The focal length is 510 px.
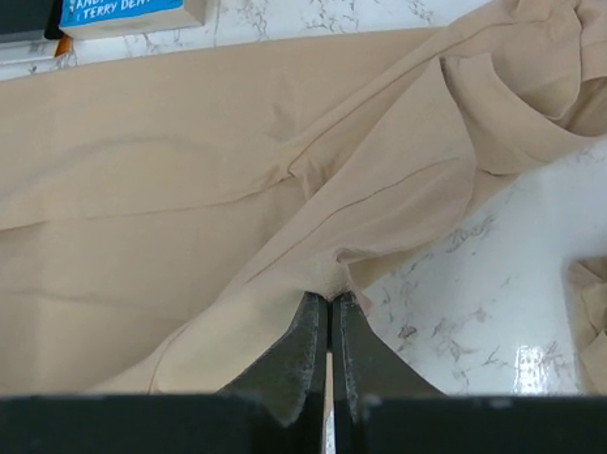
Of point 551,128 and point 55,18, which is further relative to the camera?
point 55,18

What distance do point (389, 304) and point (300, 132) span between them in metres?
0.14

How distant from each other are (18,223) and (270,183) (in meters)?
0.24

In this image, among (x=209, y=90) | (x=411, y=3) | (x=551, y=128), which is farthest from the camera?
(x=209, y=90)

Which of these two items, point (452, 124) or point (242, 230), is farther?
point (242, 230)

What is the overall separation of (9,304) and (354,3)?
1.269 ft

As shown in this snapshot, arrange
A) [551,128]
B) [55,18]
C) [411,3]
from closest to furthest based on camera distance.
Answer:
[551,128] < [411,3] < [55,18]

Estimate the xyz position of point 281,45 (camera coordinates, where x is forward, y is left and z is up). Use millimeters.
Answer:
(402, 17, 143)

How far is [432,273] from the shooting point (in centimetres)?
34.5

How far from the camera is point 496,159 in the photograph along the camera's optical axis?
324mm

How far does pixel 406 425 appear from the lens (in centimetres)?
3.3

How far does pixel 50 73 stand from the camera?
1.547 ft

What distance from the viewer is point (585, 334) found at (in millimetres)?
292

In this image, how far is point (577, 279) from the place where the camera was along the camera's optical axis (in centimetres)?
29.8

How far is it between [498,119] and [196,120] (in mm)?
234

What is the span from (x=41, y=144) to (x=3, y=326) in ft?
0.54

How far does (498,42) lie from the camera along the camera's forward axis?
1.102 ft

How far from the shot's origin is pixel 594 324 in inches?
11.20

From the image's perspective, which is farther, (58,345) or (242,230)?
(58,345)

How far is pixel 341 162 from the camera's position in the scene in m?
0.37

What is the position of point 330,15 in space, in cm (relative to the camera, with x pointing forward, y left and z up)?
(39.8, -2.2, 16.6)

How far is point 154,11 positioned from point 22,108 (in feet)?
0.53

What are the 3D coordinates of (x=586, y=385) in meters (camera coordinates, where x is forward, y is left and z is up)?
(0.297, -0.172, -0.097)
